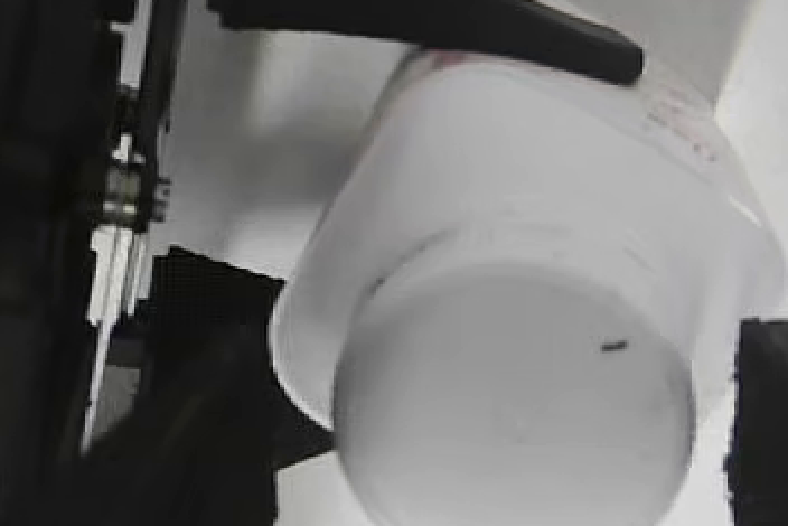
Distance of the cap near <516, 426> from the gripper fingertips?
1.0 centimetres.
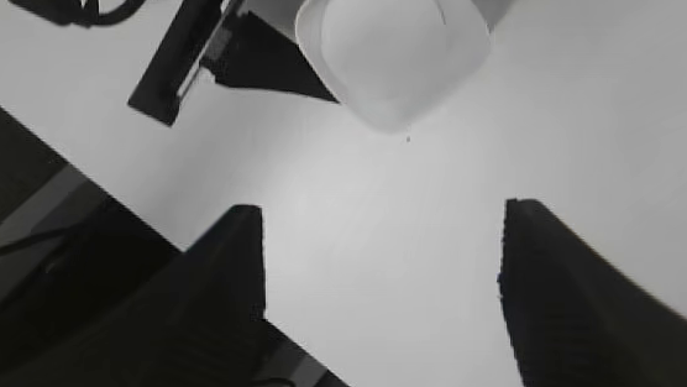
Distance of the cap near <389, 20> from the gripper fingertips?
7.8 centimetres.
